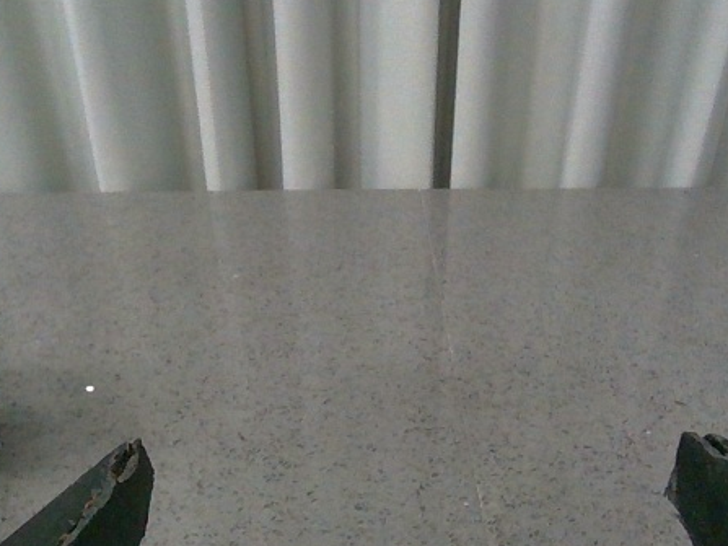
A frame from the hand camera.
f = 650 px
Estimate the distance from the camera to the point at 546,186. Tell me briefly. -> Maybe 73.1 cm.
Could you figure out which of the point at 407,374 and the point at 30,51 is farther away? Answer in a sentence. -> That's the point at 30,51.
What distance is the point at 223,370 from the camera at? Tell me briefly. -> Depth: 39.4 cm.
